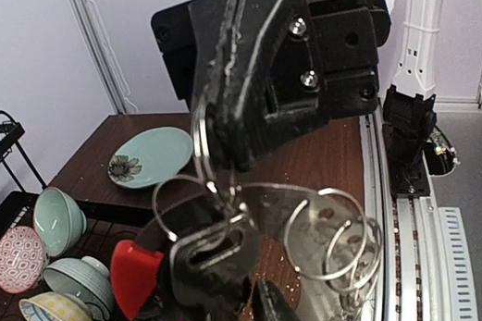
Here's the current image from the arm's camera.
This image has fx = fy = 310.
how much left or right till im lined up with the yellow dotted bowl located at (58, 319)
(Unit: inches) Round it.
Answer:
Left: 7 in.
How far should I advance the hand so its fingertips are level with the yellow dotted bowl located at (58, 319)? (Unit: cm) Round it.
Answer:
Around 10 cm.
